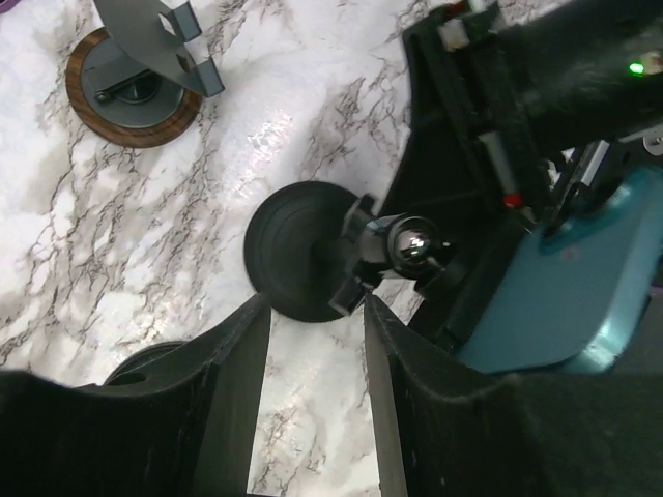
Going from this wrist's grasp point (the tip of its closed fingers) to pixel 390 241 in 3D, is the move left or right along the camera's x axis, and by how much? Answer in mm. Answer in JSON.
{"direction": "right", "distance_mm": 29}

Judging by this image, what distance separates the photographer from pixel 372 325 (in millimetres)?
115

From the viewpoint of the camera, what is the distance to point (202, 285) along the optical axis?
31.0cm

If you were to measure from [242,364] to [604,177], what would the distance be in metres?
0.432

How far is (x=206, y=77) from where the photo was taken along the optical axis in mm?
290

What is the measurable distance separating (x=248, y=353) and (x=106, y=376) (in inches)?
9.63

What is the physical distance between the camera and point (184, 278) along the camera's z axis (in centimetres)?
30.7

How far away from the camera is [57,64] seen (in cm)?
29.3

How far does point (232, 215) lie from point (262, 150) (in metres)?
0.058

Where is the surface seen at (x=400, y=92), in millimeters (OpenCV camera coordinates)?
(58, -141, 354)

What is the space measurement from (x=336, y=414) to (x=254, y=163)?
0.214 metres

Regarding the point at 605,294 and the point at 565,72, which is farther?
the point at 565,72

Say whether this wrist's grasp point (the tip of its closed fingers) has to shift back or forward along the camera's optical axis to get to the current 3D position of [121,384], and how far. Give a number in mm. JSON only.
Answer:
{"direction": "back", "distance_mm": 80}

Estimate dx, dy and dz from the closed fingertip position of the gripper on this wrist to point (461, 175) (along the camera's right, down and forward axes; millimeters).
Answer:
(66, -55, 39)

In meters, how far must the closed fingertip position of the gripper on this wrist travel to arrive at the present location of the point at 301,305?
0.170

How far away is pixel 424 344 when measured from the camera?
0.315 feet

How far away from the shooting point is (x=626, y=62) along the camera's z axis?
0.137 metres

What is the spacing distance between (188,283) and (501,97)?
0.248m

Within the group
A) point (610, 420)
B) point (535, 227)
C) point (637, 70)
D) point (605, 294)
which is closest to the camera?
point (610, 420)

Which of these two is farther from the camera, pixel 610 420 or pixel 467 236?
pixel 467 236

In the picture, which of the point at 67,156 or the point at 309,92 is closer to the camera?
the point at 67,156

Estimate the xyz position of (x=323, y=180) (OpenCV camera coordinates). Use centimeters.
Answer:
(-0.9, -6.0, 33.5)

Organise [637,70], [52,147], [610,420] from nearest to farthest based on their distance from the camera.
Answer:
[610,420] → [637,70] → [52,147]

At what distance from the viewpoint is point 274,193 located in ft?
1.054

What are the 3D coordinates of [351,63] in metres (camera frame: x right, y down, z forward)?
(0.015, -0.162, 0.345)

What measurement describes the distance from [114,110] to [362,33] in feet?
0.691

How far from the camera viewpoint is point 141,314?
0.299 metres
